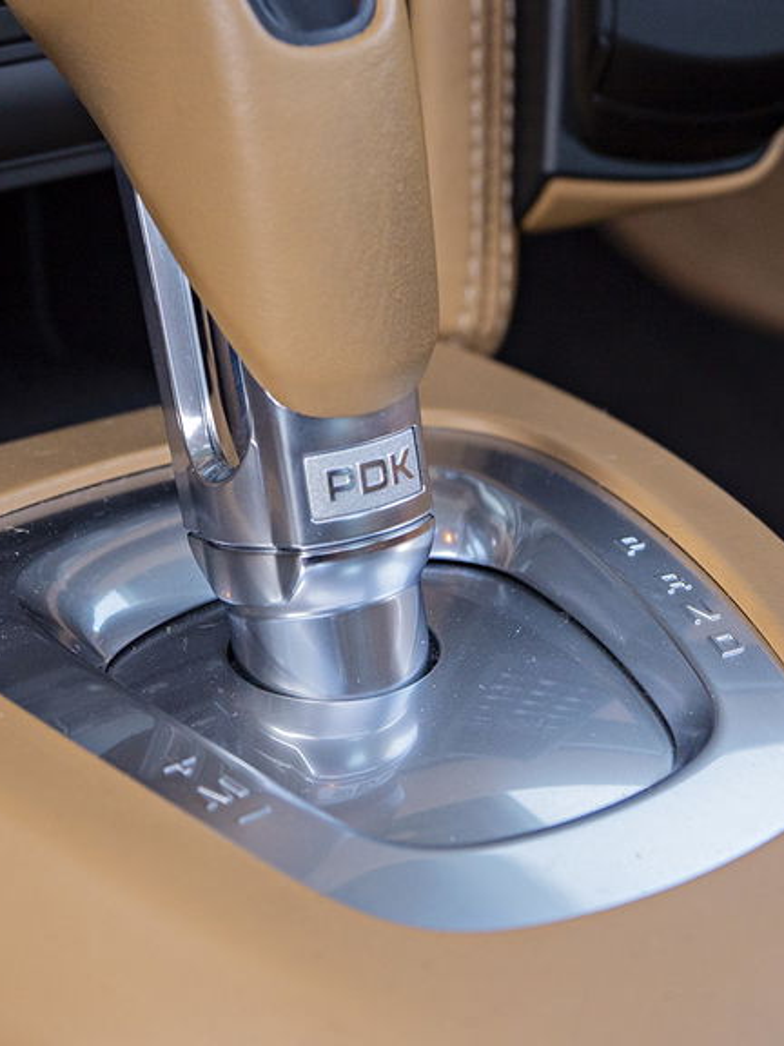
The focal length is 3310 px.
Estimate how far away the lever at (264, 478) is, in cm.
50.7
